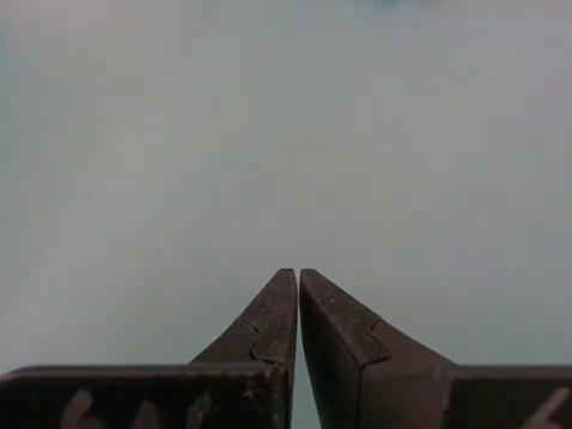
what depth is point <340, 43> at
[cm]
16.0
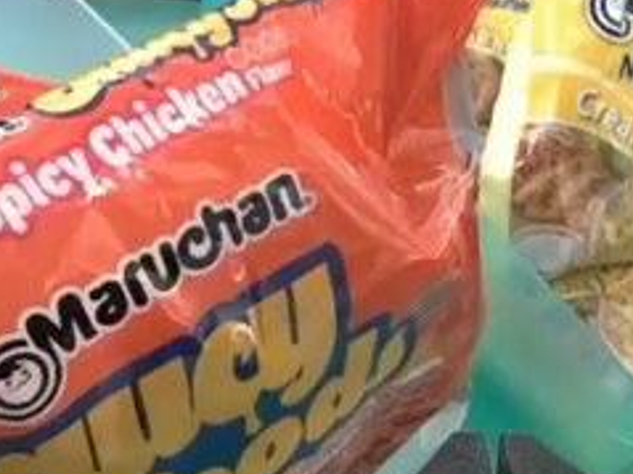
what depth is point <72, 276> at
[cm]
10.5
